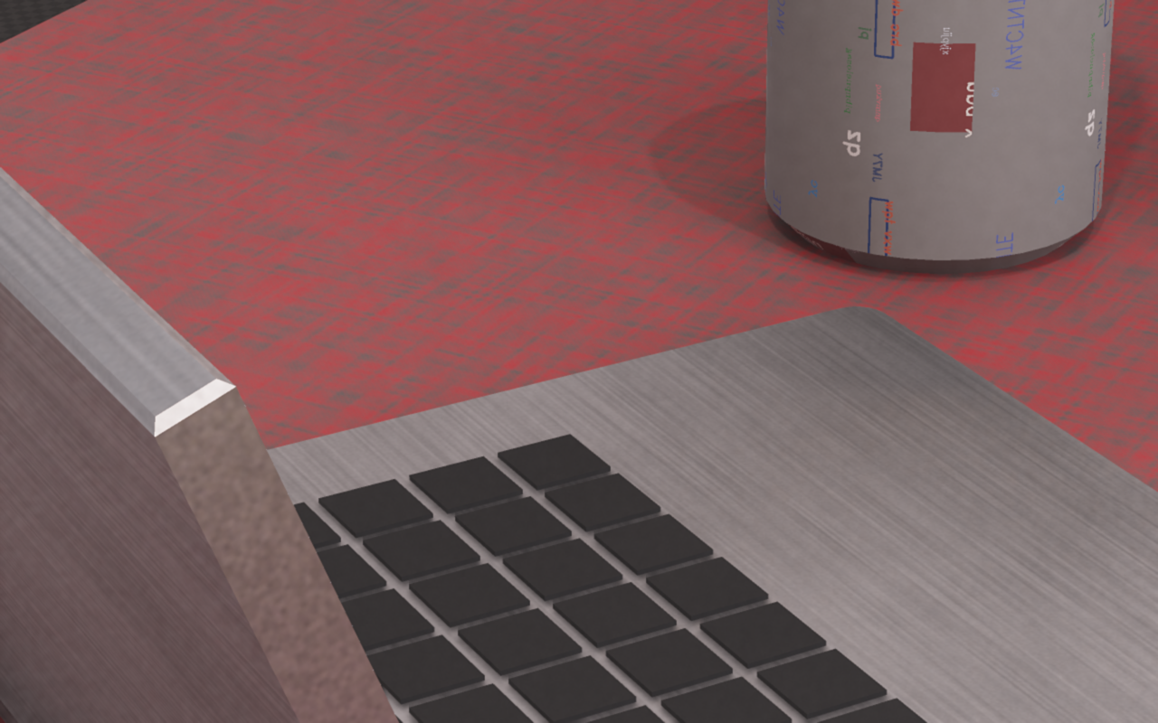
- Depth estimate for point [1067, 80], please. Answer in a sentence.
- From the viewpoint of this photo, point [1067, 80] is 76.4 cm away.
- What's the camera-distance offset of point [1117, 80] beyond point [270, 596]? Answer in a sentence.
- In this image, point [1117, 80] is behind point [270, 596] by roughly 58.5 cm.
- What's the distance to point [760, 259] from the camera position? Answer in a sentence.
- The distance between the lens and point [760, 259] is 78.8 cm.
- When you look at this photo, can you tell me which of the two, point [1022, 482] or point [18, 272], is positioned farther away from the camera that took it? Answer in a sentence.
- Depth comparison of point [1022, 482] and point [18, 272]: the farther is point [1022, 482].
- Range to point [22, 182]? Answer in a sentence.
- The z-distance from the camera to point [22, 182] is 83.2 cm.
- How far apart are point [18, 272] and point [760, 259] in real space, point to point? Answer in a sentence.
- Going straight from point [18, 272] to point [760, 259] covers 48.0 cm.
